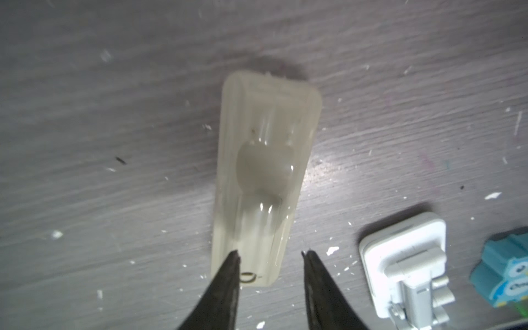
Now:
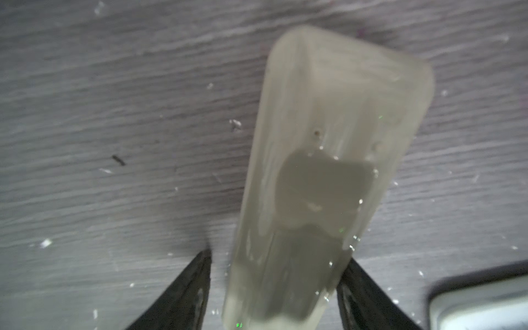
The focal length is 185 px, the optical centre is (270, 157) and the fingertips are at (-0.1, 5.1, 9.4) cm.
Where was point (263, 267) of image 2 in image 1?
[233, 223]
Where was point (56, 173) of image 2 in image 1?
[69, 175]
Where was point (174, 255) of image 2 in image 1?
[167, 231]
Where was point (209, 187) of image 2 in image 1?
[191, 174]
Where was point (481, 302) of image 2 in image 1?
[386, 236]
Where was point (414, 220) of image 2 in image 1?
[337, 184]
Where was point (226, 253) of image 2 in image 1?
[208, 225]
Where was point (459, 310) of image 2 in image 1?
[374, 243]
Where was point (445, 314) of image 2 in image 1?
[366, 248]
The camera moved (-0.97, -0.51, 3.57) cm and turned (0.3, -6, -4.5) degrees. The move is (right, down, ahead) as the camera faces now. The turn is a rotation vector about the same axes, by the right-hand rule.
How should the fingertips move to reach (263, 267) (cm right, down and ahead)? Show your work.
Same point in image 1: (233, 223)
Lens distortion: small
Without the rotation = (233, 223) rotated by (-0.3, 6, 4.5) degrees = (248, 221)
Parallax in y = 221 − 267 = -46 px
Pixels from centre = 221 − 157 = 64 px
Depth = (focal length × move down − pixels from centre × move ahead) / parallax = (185 × (-0.51) − 64 × 3.57) / (-46) = (-94.35 − 228.48) / (-46) = -322.83 / (-46) = 7.0 cm
Right of the camera ≈ -0.2 cm
Down from the camera ≈ 3.9 cm
From the fingertips = (right, down, depth) − fingertips = (-0.2, 3.9, 7.0) − (-0.1, 5.1, 9.4) = (-0.1, -1.2, -2.4) cm
Between the fingers? no
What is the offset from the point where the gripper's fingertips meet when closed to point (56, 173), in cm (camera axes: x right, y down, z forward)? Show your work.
Same point in image 1: (69, 175)
Lens distortion: small
Without the rotation = (69, 175) rotated by (-0.3, 6, 4.5) degrees = (106, 161)
Parallax in x = 106 − 56 = 50 px
Pixels from centre = 106 − 270 = -164 px
Depth = (focal length × move right − pixels from centre × move ahead) / parallax = (185 × (-0.97) − (-164) × 3.57) / 50 = (-179.45 − (-585.48)) / 50 = 406.03 / 50 = 8.1 cm
Right of the camera = (x − centre x) × depth / focal length = (56 − 270) × 8.1 / 185 = -9.4 cm
Down from the camera = (y − centre y) × depth / focal length = (173 − 157) × 8.1 / 185 = 0.7 cm
From the fingertips = (right, down, depth) − fingertips = (-9.4, 0.7, 8.1) − (-0.1, 5.1, 9.4) = (-9.3, -4.4, -1.3) cm
Between the fingers? no
